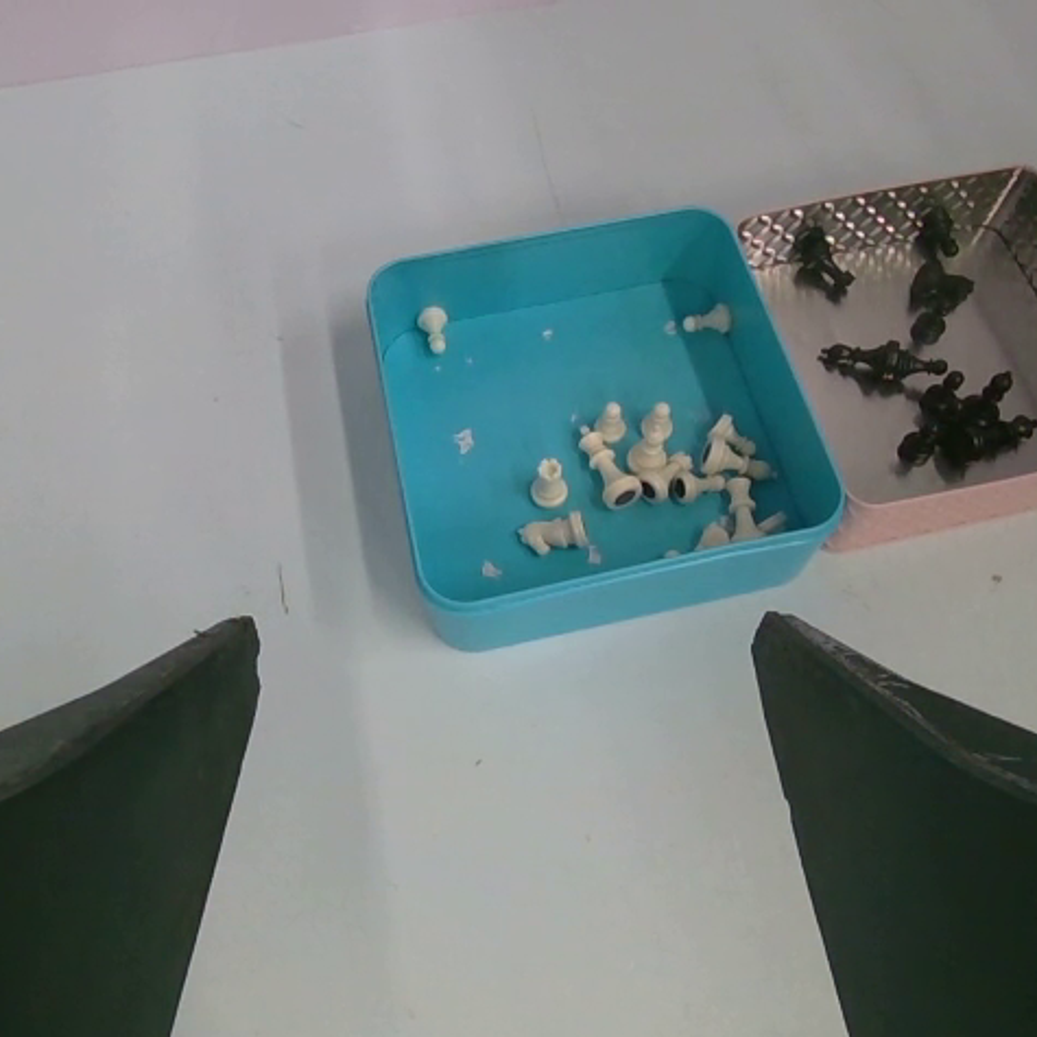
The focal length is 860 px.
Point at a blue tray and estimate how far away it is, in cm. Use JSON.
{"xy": [566, 317], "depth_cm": 46.4}
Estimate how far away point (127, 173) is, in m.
0.522
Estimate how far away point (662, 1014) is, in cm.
32.6
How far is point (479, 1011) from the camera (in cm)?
32.8
